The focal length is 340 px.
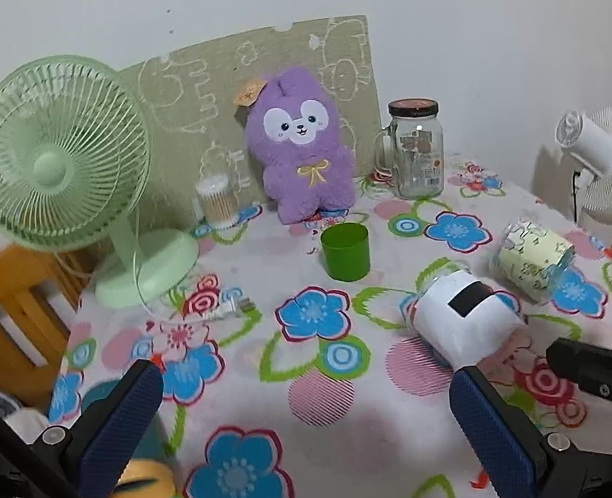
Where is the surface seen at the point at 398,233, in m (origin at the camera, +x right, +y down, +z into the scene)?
(0.118, -0.020, 0.428)

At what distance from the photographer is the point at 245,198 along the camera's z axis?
1.863 ft

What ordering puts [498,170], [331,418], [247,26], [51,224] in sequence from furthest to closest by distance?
[498,170]
[247,26]
[51,224]
[331,418]

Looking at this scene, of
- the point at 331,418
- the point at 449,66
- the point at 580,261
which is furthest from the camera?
the point at 449,66

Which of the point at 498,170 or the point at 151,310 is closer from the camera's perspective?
the point at 151,310

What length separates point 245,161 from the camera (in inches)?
21.14

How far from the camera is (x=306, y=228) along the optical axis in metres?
0.48

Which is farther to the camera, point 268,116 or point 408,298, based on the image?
point 268,116

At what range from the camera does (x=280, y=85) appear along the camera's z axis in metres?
0.47

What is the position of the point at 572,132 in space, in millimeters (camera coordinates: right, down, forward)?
(553, -249, 527)

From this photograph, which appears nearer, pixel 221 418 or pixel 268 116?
pixel 221 418

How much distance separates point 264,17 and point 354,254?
1.242 ft

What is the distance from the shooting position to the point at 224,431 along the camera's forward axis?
24.4 centimetres

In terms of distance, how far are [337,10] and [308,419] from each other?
55.2 centimetres

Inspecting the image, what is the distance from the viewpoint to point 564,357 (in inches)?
4.22

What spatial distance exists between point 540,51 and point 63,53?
3.086ft

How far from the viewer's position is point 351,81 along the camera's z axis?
516 mm

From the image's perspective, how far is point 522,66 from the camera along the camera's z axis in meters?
0.57

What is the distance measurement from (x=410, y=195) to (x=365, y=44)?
10.38 inches

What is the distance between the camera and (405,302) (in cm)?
32.7

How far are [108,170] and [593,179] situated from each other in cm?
89.6

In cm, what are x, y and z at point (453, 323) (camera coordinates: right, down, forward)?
(10.6, 5.2, 22.7)

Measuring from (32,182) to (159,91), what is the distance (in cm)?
25.8
